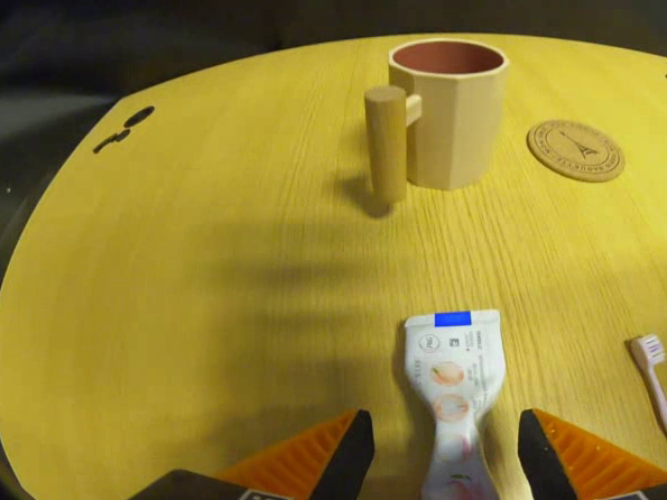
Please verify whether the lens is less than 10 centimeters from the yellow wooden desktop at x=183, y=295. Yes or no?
No.
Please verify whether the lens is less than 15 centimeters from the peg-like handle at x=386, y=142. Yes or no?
No.
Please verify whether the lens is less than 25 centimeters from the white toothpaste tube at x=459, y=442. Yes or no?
Yes.
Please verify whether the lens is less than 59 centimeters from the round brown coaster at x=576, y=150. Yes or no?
Yes.
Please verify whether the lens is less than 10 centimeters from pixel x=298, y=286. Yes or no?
No.
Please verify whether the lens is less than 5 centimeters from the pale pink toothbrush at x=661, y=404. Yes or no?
No.
